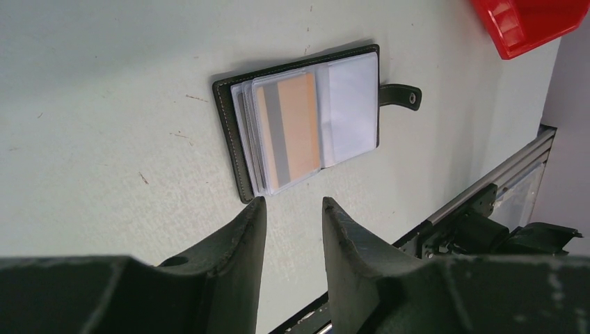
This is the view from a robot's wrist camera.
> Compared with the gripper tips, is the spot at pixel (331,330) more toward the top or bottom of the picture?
bottom
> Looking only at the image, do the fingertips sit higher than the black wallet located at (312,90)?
no
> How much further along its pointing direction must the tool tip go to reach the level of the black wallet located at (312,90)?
12.2 cm
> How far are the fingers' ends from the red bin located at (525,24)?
36.9 cm
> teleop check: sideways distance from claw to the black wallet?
1.5 cm right
